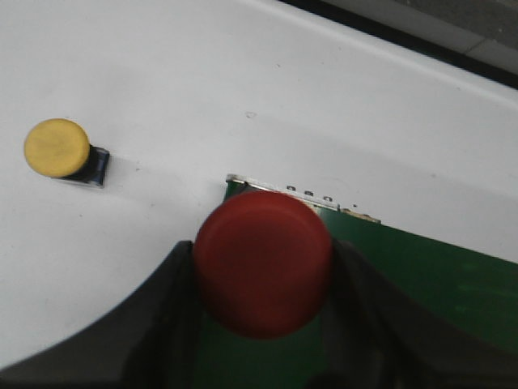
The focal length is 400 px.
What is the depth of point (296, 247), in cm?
10.9
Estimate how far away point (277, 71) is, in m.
0.367
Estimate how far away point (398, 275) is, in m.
0.280
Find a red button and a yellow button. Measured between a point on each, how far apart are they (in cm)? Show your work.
Red button: pixel (261, 253), depth ≈ 10.9 cm
Yellow button: pixel (57, 149), depth ≈ 25.3 cm
Offset in the image plane ≈ 13.4 cm
Depth offset = 25.3 − 10.9 = 14.4 cm
Distance = √(offset in the image plane² + depth offset²) = √(13.4² + 14.4²) = 19.7 cm
